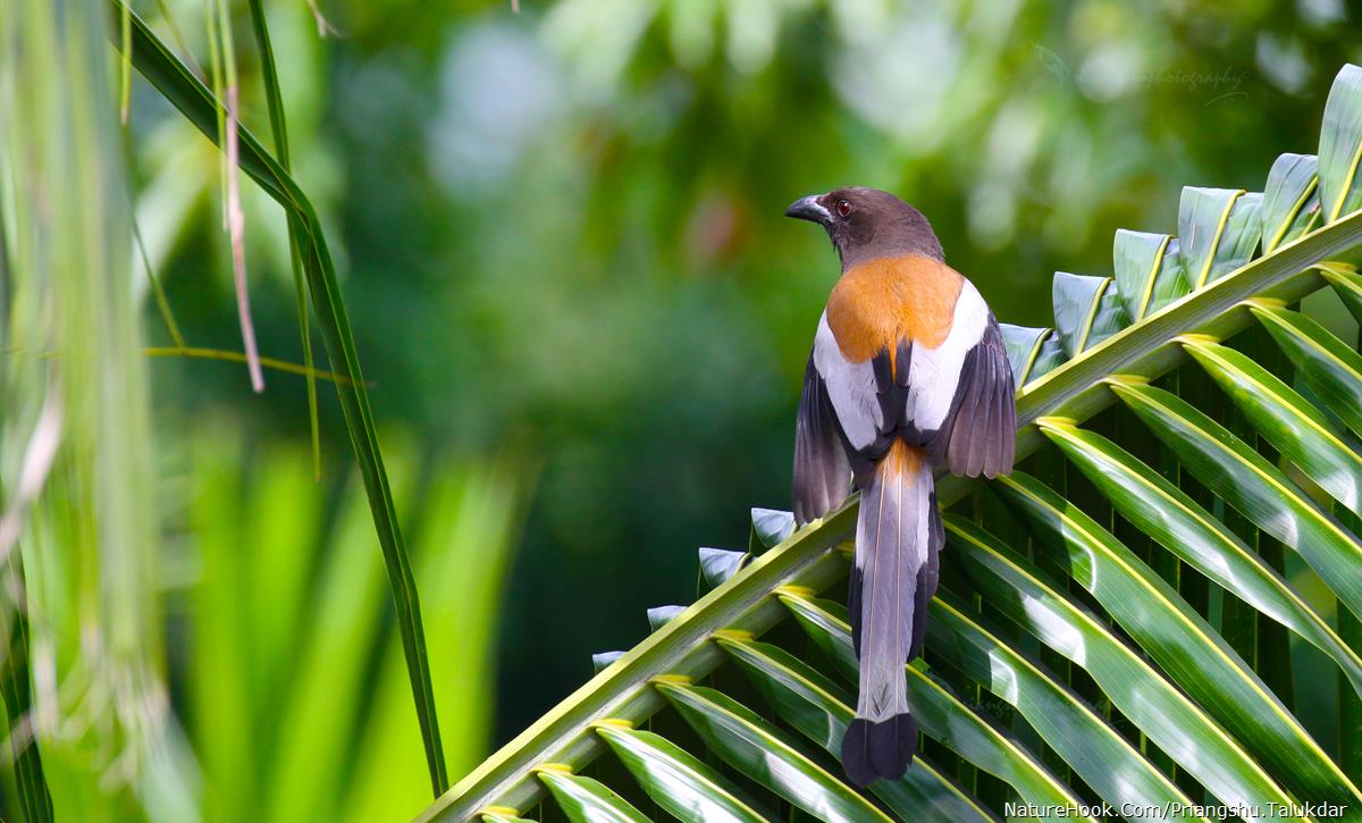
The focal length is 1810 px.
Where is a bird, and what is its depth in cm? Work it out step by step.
Pixel: (892, 436)
Opposite edges: (884, 775), (897, 199)
Size in pixels = sqrt((897 - 884)**2 + (775 - 199)**2) = 576 px
Physical size ~ 34.0 cm
Distance from the camera = focal length * physical size / size in pixels = 1810 * 34.0 / 576 = 106.8 cm
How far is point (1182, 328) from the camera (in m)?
1.016
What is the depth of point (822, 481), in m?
1.066
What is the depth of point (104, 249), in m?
0.561
